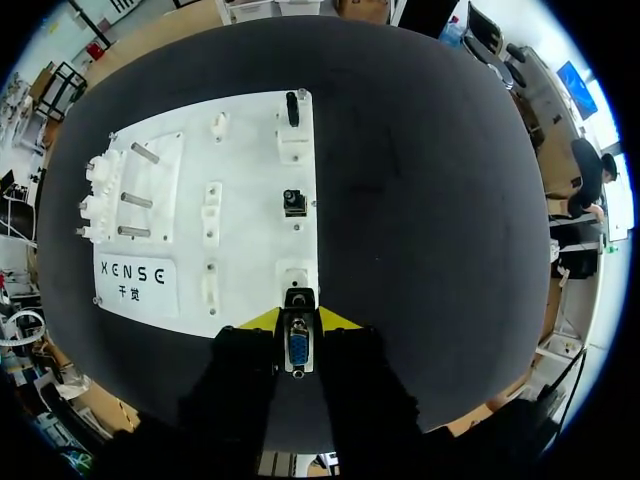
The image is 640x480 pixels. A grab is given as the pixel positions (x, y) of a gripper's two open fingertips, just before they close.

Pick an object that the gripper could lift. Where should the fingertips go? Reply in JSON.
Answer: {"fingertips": [[273, 120], [313, 121]]}

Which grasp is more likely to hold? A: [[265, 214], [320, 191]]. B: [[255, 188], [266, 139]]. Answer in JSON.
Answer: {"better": "A", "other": "misses"}

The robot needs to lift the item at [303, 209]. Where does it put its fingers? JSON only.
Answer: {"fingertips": [[273, 208], [319, 206]]}

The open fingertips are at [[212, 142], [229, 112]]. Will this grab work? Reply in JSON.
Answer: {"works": true}

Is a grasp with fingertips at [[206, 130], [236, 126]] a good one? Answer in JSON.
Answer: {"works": true}

